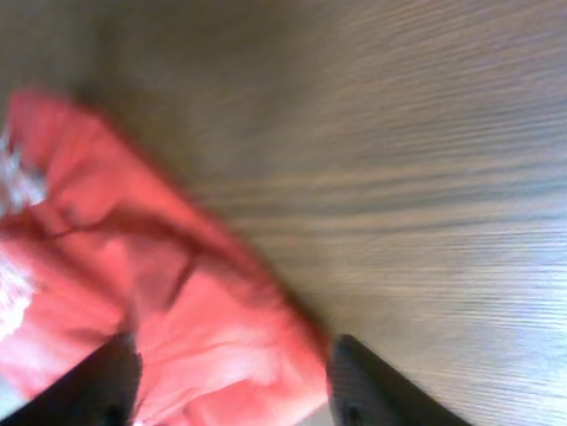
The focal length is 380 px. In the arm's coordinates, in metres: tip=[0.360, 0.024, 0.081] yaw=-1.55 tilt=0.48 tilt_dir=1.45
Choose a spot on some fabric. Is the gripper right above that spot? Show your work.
Fabric: at (111, 259)
Where the gripper would land: (327, 226)
Gap right in the picture ~ -0.103 m
Gap up in the picture ~ -0.028 m
Picture right, in the arm's axes = (cos(yaw), sin(yaw)) = (cos(-1.55), sin(-1.55)) = (0.021, -1.000)
Picture up, in the arm's axes = (-sin(yaw), cos(yaw)) = (1.000, 0.021)
Move = gap right * picture right + gap up * picture up = -0.103 * (0.021, -1.000) + (-0.028) * (1.000, 0.021) = (-0.030, 0.102) m
New position = tip + move = (0.360, 0.024) + (-0.030, 0.102) = (0.330, 0.126) m
Distance to move = sqrt((-0.030)**2 + 0.102**2) = 0.106 m
Lined up (within 0.02 m)? 0.106 >= 0.02, so no
